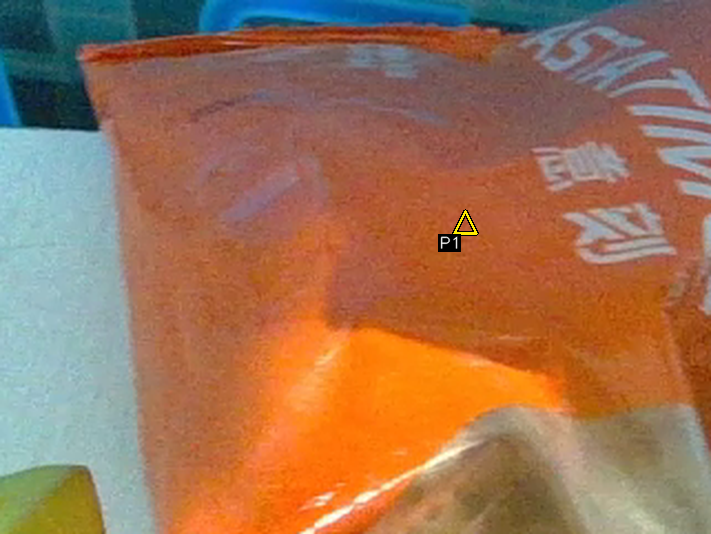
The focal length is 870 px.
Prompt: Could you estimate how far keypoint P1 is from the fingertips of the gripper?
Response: 5.1 cm

